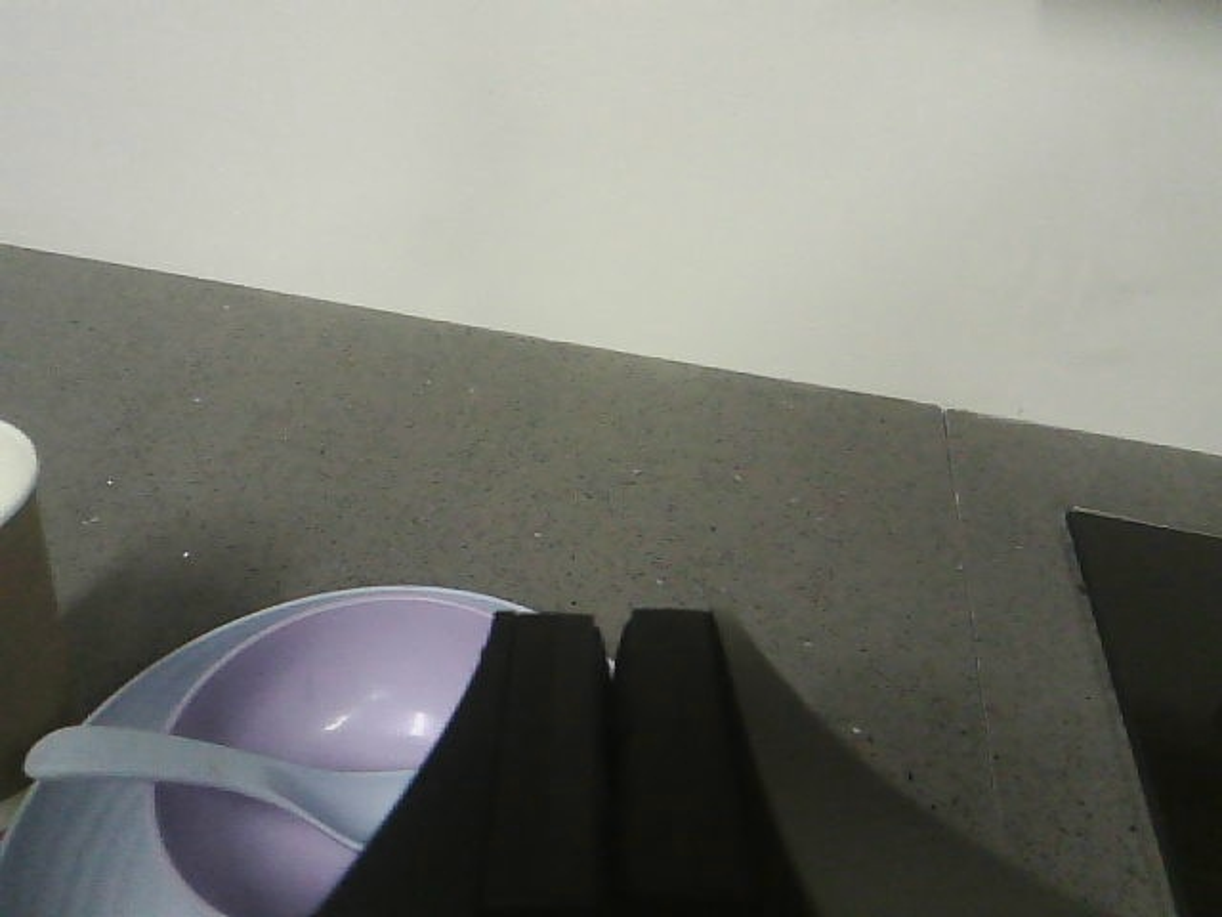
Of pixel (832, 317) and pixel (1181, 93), pixel (832, 317) is lower.
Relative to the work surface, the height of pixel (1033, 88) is 204 mm.
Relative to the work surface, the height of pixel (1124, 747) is 0 mm.
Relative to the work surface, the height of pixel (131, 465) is 0 mm.
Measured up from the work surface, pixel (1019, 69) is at 213 mm.
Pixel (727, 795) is 245 mm above the work surface.
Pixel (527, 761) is 246 mm above the work surface.
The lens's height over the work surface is 317 mm.
